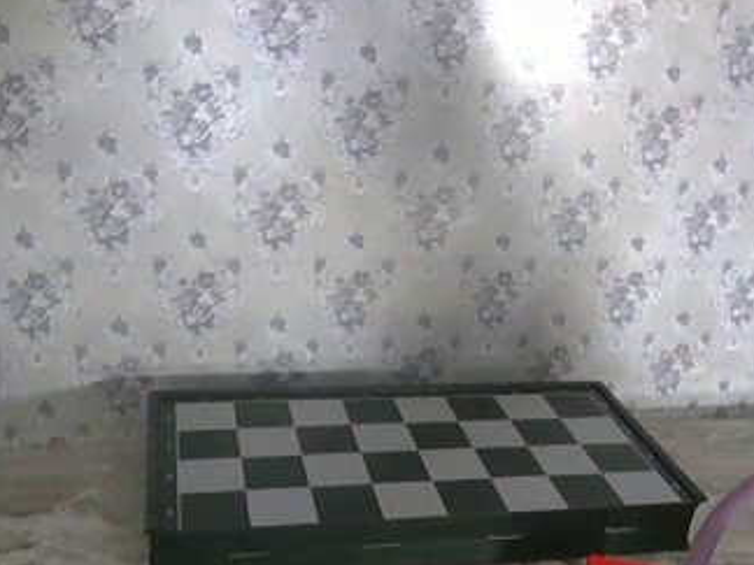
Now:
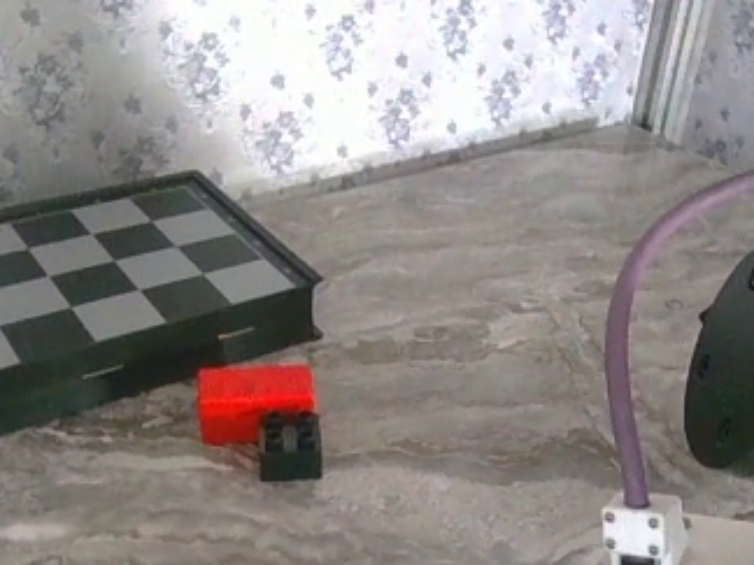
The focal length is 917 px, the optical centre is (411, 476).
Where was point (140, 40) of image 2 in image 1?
[580, 271]
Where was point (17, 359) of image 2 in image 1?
[445, 511]
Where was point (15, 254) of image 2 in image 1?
[447, 424]
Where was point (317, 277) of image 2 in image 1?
[702, 497]
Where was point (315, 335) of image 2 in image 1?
[684, 547]
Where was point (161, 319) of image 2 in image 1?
[564, 505]
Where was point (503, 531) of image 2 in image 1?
out of view
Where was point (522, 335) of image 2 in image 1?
out of view
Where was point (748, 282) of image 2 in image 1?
moved
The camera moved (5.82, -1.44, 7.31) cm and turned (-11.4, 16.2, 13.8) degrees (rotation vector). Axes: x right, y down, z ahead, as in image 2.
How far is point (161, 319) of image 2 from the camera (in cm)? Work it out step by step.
Same point in image 1: (564, 505)
Lens distortion: small
With the camera's turn undone = (564, 505) rotated by (11.4, -16.2, -13.8) degrees = (285, 316)
Disparity in x = 285 − 161 = 124 px
Pixels from centre = 285 − 411 = -126 px
Depth = (focal length × move right − pixels from centre × move ahead) / disparity = (917 × 5.82 − (-126) × 7.31) / 124 = (5336.94 − (-921.06)) / 124 = 6258 / 124 = 50.5 cm
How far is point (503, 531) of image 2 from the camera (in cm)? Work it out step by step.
Same point in image 1: out of view, so can't triangulate
Depth ≈ 44.8 cm
